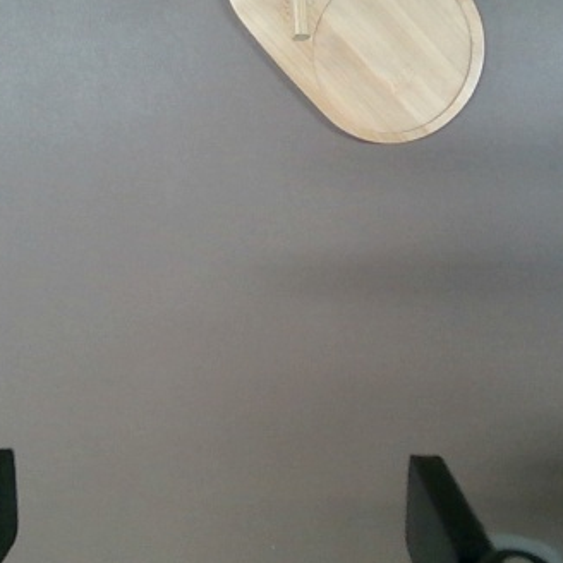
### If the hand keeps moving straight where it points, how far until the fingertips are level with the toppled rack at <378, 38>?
approx. 34.8 cm

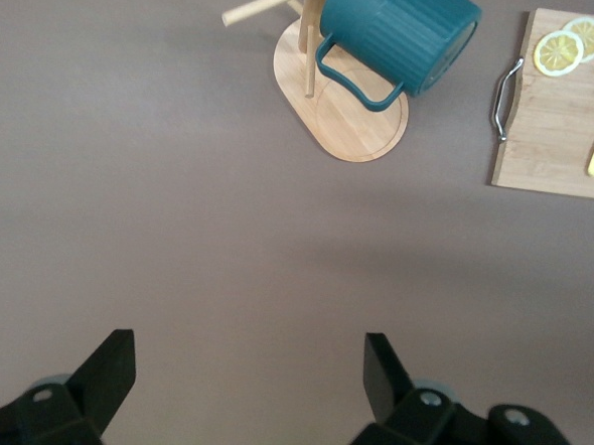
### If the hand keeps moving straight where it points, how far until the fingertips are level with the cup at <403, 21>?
approx. 13.2 cm

